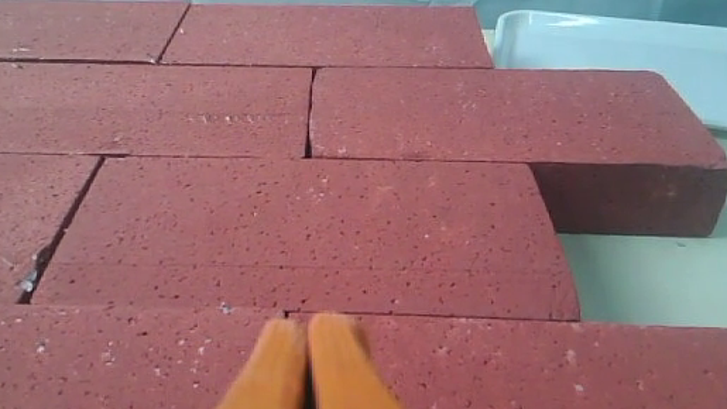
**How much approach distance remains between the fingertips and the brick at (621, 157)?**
0.270 m

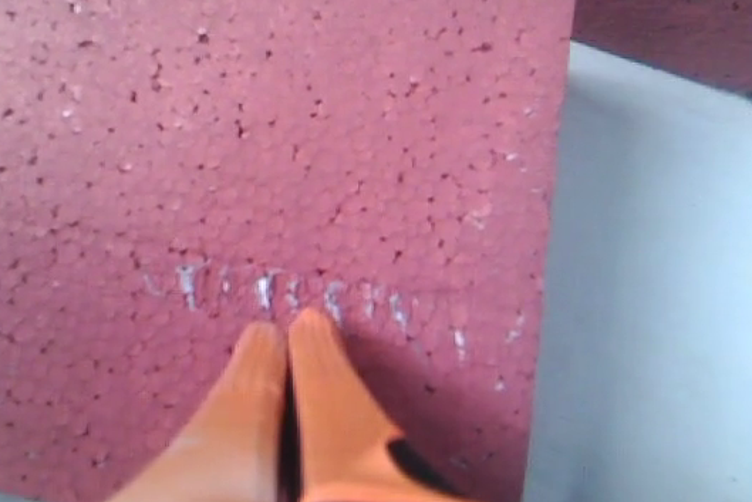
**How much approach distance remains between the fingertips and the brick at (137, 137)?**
0.026 m

